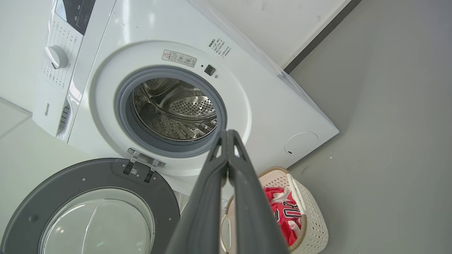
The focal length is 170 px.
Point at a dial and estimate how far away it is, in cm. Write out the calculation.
Position in the image: (56, 56)
Edge pixels: (52, 46), (63, 67)
Apparent span = √((63 − 52)² + (67 − 46)²) = 24 px
Physical span ≈ 5.3 cm
Distance = focal length × physical span / apparent span = 170 × 5.3 / 24 = 37.5 cm
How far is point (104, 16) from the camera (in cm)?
37.0
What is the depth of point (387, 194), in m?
0.41
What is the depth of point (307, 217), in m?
0.40
